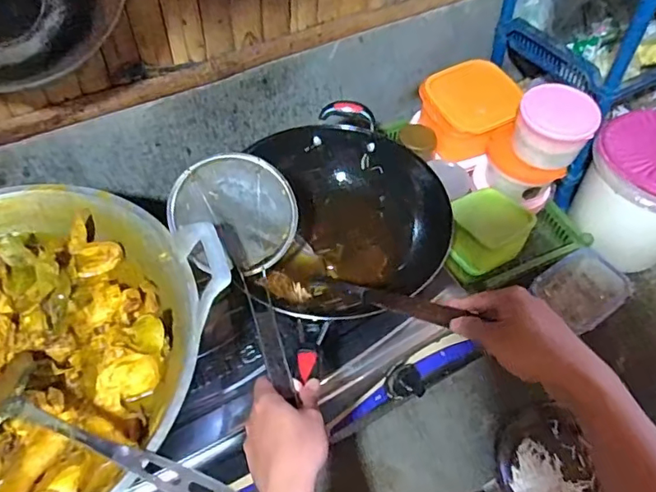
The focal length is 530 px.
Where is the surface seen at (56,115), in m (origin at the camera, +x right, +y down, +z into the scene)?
(-0.351, -0.168, 0.688)

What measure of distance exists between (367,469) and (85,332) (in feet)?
1.351

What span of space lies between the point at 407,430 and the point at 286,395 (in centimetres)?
32.3

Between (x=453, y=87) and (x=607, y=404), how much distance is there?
633 millimetres

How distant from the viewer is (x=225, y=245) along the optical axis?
63.0cm

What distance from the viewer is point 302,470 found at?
43.3cm

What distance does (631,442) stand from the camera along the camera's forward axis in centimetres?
37.0

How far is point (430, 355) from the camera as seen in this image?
73.6cm

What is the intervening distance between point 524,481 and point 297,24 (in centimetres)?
70.8

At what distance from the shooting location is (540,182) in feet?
2.755

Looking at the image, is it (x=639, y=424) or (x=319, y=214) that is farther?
(x=319, y=214)

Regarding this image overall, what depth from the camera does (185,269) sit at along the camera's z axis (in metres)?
0.588

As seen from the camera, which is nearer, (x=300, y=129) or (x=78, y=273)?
(x=78, y=273)

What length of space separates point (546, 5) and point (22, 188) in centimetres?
85.2

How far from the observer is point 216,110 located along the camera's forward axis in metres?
0.808

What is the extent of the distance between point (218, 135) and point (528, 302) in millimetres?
565

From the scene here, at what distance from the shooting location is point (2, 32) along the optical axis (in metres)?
0.463

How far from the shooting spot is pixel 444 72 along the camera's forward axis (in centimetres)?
91.2

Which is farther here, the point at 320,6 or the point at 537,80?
the point at 537,80

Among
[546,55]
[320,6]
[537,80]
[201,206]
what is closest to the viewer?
[201,206]

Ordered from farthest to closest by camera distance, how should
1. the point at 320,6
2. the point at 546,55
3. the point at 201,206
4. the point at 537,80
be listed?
the point at 537,80
the point at 546,55
the point at 320,6
the point at 201,206

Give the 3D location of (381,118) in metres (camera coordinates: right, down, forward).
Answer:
(0.101, -0.242, 1.008)

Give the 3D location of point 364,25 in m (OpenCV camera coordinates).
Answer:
(0.057, -0.344, 0.834)
